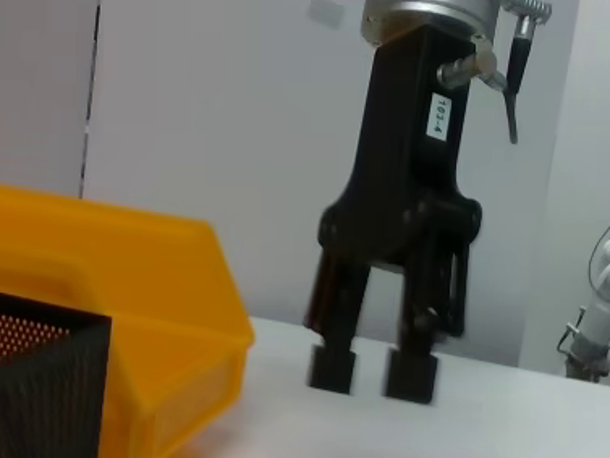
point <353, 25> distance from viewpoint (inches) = 31.7
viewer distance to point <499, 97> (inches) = 31.1
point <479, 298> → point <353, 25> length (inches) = 9.8
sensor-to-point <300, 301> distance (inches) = 33.4
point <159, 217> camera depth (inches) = 21.9
